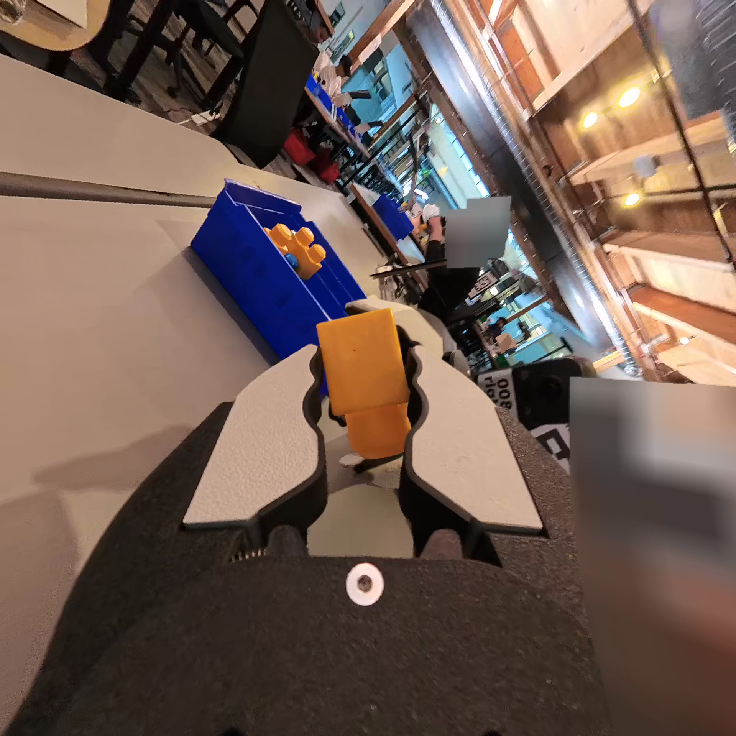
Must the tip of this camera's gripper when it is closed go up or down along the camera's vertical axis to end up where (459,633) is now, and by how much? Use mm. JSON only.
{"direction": "down", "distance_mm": 46}

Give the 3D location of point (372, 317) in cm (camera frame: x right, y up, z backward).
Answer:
(0.2, 2.0, -12.0)

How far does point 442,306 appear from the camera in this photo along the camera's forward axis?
224.0cm

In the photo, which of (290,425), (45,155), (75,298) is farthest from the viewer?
(45,155)

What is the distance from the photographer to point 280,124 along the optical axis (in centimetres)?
130.0

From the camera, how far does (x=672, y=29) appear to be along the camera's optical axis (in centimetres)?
173.4

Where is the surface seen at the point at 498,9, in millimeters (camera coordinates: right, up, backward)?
(1662, 4575, -3943)

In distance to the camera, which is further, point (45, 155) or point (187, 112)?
point (187, 112)

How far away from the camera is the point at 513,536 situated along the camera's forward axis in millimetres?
61

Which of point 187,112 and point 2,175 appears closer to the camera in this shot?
point 2,175

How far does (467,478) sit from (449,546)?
0.018 m

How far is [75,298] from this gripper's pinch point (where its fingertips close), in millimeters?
268

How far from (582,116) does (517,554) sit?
6.082 metres

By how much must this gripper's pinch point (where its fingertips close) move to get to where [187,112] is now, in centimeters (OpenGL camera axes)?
(-133.5, 187.8, -213.8)

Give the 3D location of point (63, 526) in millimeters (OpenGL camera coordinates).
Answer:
(-178, -92, -180)

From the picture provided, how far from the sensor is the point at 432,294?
2257mm

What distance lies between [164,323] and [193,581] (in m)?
0.321

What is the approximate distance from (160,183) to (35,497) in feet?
1.382

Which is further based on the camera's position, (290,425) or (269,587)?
(290,425)

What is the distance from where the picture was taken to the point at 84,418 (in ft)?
0.707

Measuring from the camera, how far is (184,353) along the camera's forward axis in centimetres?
31.0

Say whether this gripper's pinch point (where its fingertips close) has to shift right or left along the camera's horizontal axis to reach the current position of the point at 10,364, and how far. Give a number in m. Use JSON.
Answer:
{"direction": "left", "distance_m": 0.229}

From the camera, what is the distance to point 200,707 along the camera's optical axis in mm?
38

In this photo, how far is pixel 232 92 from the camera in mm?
3083

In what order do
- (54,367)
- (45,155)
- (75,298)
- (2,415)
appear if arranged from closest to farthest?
(2,415) < (54,367) < (75,298) < (45,155)

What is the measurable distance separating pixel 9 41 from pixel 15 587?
2.121m

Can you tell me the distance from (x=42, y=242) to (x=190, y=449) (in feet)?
1.028
